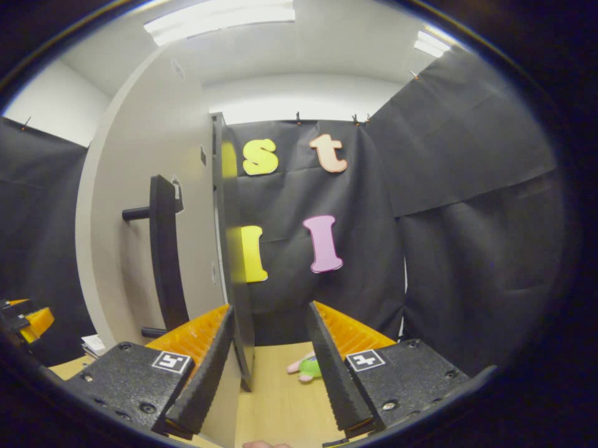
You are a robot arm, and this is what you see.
**Question:** Is the camera more than 50 centimeters away from the spot at pixel 366,251?
**Answer:** yes

**Question:** depth of the spot at pixel 389,141
Roughly is fine.
**Answer:** 92 centimeters

**Question:** What's the spatial distance between the spot at pixel 389,141 and the spot at pixel 366,251? Roughly is fine.
**Answer:** 67 centimeters

**Question:** Check whether the distance from the camera to the spot at pixel 331,193 is below 200 centimeters.
**Answer:** yes

**Question:** What's farther from the viewpoint: the spot at pixel 261,368 or the spot at pixel 346,219?
**Answer:** the spot at pixel 346,219

**Question:** Find the depth of the spot at pixel 269,165. Roughly is fine.
**Answer:** 98 centimeters

**Question:** is the spot at pixel 339,163 closer than 60 centimeters to the camera
**Answer:** no

